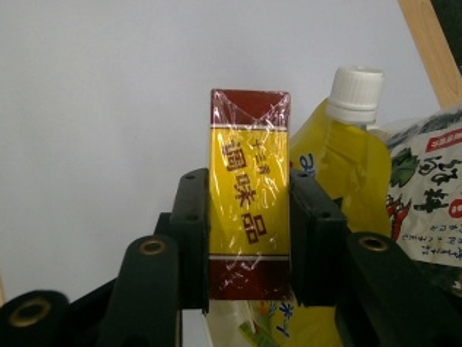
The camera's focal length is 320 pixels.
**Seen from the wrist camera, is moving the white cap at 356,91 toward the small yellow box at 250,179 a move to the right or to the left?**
Left

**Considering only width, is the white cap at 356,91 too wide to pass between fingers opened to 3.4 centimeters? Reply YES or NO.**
NO

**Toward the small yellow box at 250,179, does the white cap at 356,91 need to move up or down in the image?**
Down

